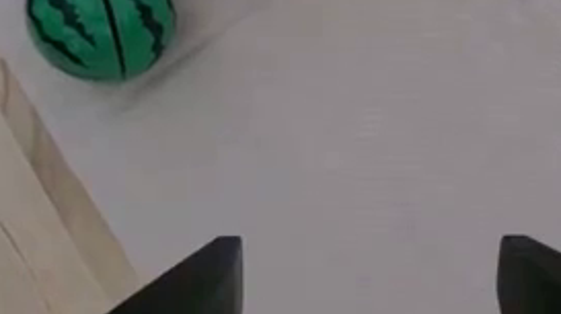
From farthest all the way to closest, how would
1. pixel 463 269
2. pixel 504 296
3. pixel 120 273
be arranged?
pixel 120 273 → pixel 463 269 → pixel 504 296

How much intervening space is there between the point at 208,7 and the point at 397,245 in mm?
144

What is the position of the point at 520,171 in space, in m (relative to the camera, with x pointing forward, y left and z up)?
(0.278, -0.102, -0.006)

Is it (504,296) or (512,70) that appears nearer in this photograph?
(504,296)

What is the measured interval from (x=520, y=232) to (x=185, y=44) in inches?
6.90

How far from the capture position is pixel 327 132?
0.980 ft

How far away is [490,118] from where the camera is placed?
285mm

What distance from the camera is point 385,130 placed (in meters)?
0.293

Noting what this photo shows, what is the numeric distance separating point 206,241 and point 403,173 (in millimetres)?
93

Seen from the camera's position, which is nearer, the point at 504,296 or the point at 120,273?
the point at 504,296

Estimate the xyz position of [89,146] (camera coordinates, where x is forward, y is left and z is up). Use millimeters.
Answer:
(322, 90, 5)

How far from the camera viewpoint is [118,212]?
1.027 feet

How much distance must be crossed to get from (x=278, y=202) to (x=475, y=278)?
9.1 cm

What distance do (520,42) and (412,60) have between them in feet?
0.159

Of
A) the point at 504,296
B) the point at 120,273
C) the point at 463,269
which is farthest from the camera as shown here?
the point at 120,273

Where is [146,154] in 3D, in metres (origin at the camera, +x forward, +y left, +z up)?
(0.315, 0.061, 0.001)

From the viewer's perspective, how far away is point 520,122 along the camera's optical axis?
11.09 inches

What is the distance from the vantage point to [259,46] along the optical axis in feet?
1.027

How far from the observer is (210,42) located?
31.9 centimetres

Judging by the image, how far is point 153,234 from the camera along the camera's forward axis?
30.7cm

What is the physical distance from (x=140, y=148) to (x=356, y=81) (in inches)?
4.14

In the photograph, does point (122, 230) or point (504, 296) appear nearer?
point (504, 296)

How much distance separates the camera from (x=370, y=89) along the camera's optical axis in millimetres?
298
